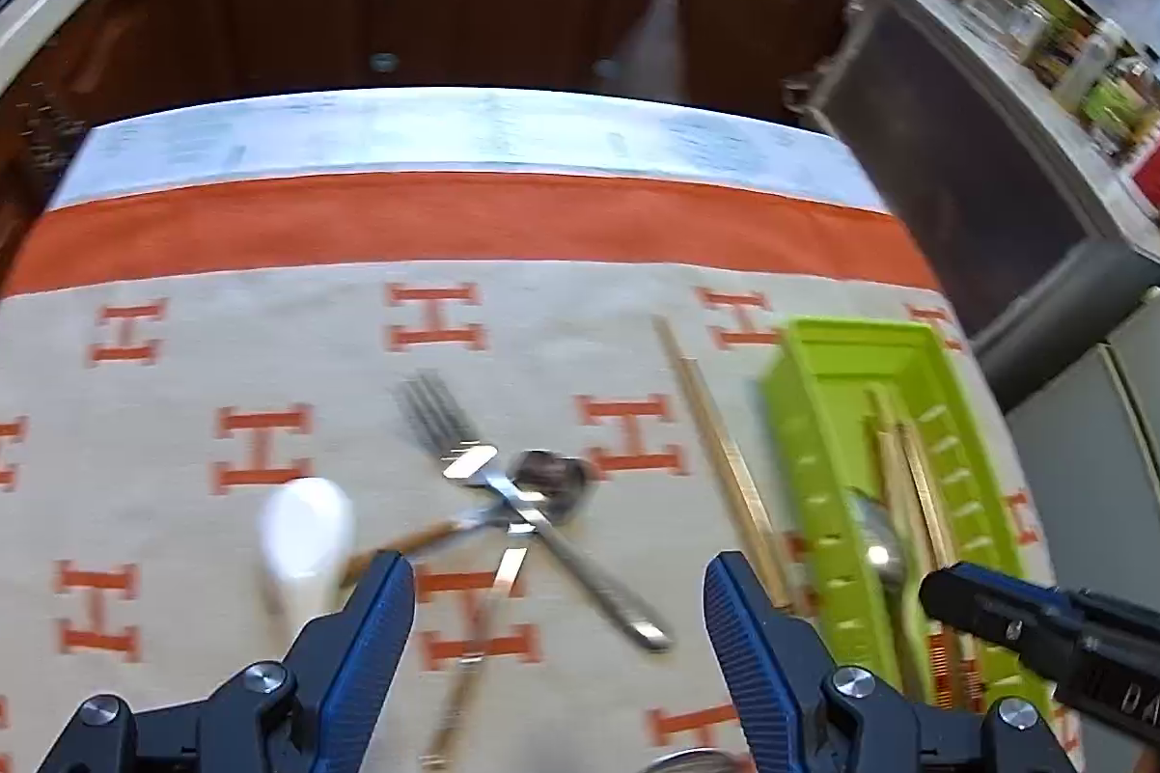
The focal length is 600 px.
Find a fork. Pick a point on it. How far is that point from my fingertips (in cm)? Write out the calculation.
Where the fingertips would meet: at (549, 570), depth ≈ 13.1 cm
Fork: at (471, 462), depth ≈ 26.3 cm
Forward = object depth - fingertip depth = 26.3 - 13.1 = 13.2 cm
Right of the fingertips ≈ -3.5 cm
Down from the fingertips ≈ -1.4 cm
Total distance = √(forward² + right² + down²) = √(13.2² + (-3.5)² + (-1.4)²) = 13.7 cm
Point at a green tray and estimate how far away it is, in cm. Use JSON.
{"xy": [831, 363], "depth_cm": 31.3}
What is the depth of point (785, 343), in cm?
27.5
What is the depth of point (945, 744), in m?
0.06
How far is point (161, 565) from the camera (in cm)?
21.5
